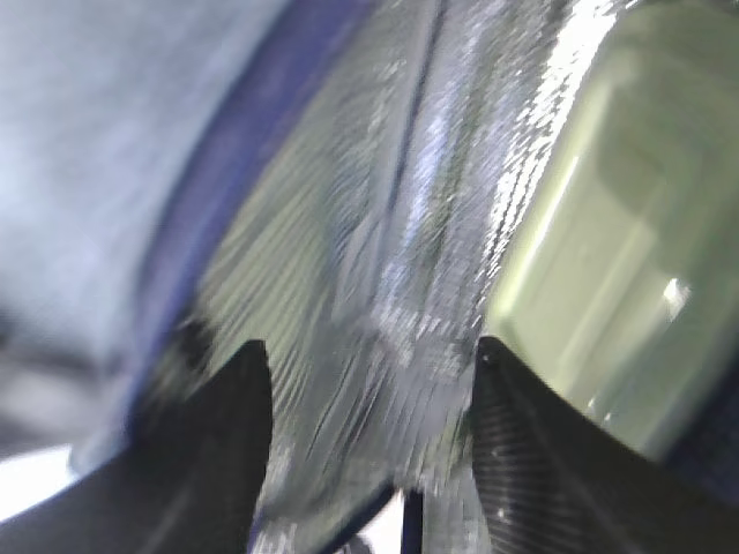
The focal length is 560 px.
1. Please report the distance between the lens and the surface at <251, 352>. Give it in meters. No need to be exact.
0.11 meters
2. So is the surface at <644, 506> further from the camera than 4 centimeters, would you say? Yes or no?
yes
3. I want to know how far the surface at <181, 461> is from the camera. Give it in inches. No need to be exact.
3 inches
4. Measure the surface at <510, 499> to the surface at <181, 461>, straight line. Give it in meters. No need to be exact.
0.05 meters
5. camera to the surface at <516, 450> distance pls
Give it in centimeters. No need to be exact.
9 centimeters
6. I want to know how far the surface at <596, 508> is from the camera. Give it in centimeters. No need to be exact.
6 centimeters
